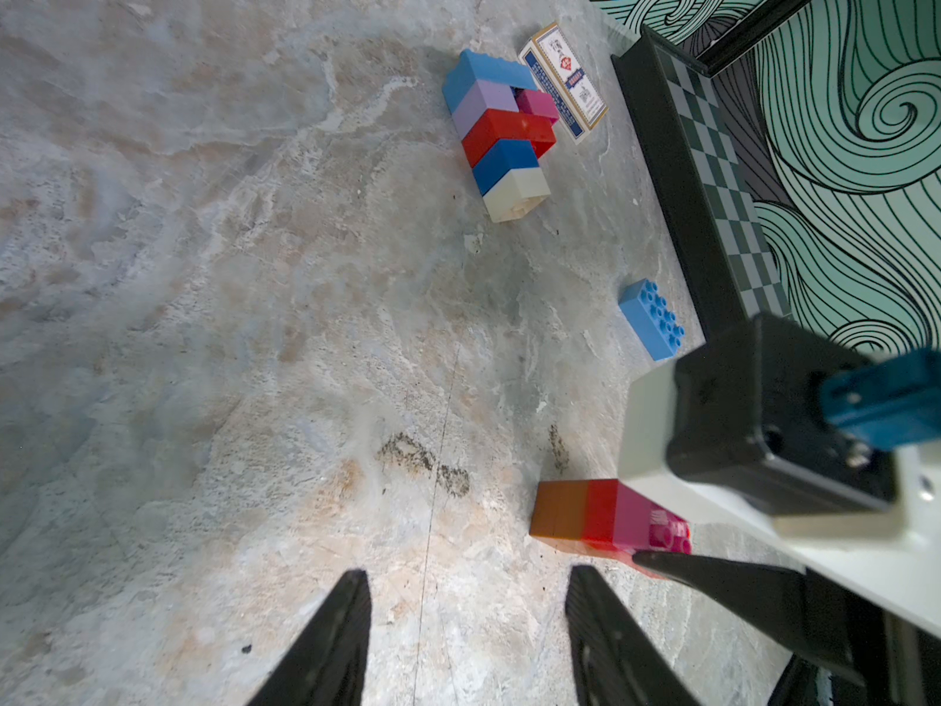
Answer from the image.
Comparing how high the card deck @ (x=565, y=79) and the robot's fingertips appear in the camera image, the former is higher.
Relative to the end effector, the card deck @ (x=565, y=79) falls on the right.
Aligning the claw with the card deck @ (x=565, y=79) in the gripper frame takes 0.089 m right and 0.138 m up.
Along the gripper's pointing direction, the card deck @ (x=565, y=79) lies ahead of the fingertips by 0.364 m.
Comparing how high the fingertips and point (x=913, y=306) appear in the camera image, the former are lower.
